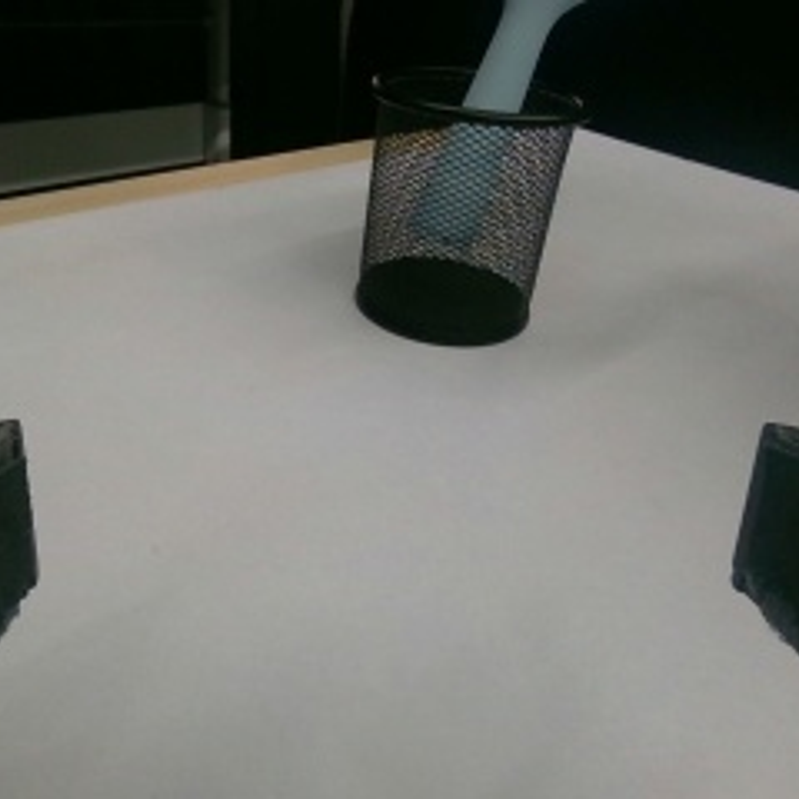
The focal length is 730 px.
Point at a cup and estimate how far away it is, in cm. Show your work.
Location: (467, 164)
Opposite edges: (422, 337), (476, 110)
Size in the image = sqrt((476 - 422)^2 + (337 - 110)^2) = 233 px
Physical size ≈ 9.6 cm
Depth = focal length * physical size / size in the image = 730 * 9.6 / 233 = 30.1 cm
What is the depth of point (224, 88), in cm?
183.9
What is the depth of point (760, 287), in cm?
40.4
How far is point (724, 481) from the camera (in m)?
0.257
